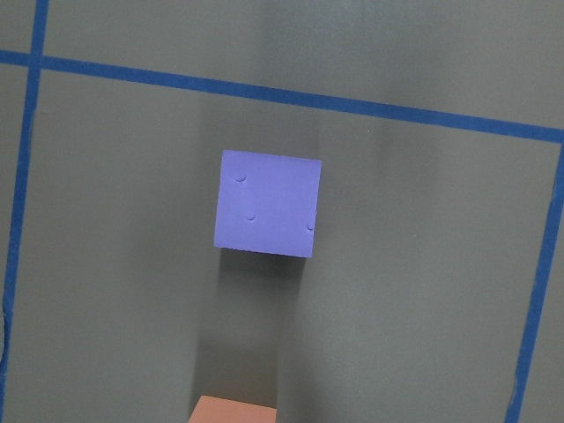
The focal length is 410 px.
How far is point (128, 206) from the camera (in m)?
0.315
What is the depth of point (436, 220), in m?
0.303
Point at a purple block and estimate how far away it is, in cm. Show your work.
Pixel: (268, 202)
Endpoints: (218, 198), (317, 209)
Span in the image = √((317 − 218)² + (209 − 198)²) = 100 px
Actual span ≈ 6.1 cm
Depth = focal length × actual span ÷ span in the image = 410 × 6.1 ÷ 100 = 25.0 cm
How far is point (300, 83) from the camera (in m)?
0.301
